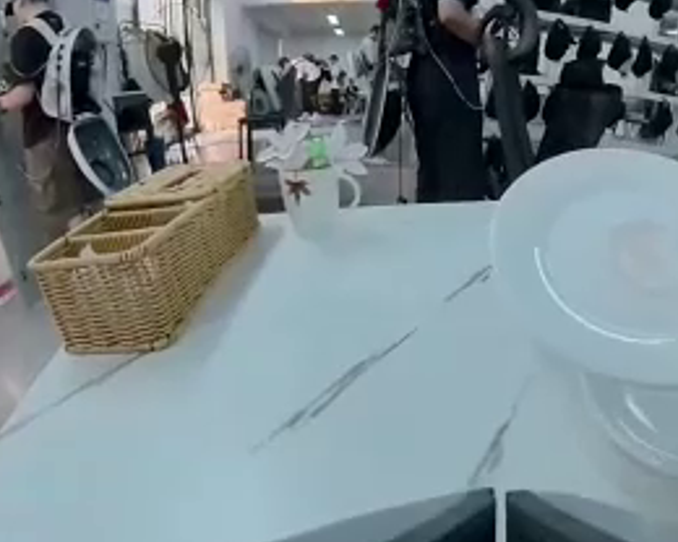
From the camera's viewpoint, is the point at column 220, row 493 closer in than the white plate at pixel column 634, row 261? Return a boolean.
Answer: False
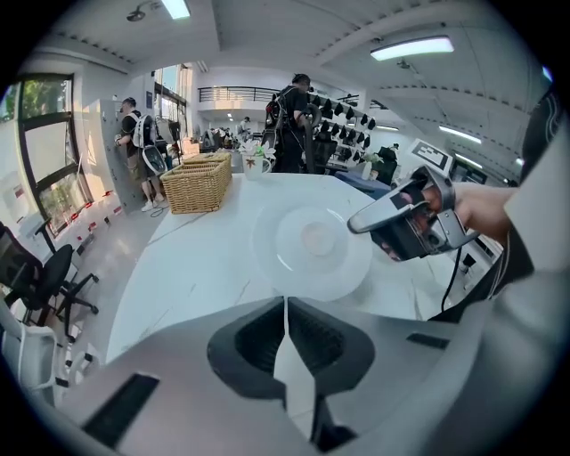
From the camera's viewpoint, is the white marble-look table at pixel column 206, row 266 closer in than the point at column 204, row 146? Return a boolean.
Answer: True
